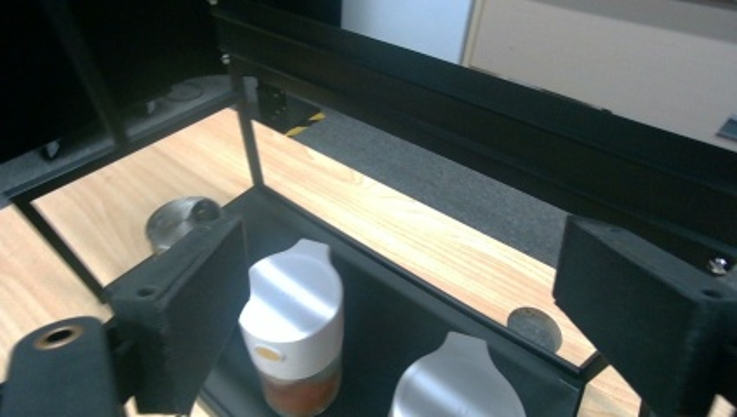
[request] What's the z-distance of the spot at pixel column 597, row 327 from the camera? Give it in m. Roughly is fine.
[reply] Approximately 0.08 m
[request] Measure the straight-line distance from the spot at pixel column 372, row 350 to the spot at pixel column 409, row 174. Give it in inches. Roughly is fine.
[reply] Approximately 47 in
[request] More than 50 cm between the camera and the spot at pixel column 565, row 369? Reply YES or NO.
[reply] NO
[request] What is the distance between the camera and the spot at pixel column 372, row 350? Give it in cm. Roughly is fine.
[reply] Approximately 33 cm
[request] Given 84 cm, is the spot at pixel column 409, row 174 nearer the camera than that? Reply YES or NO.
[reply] NO
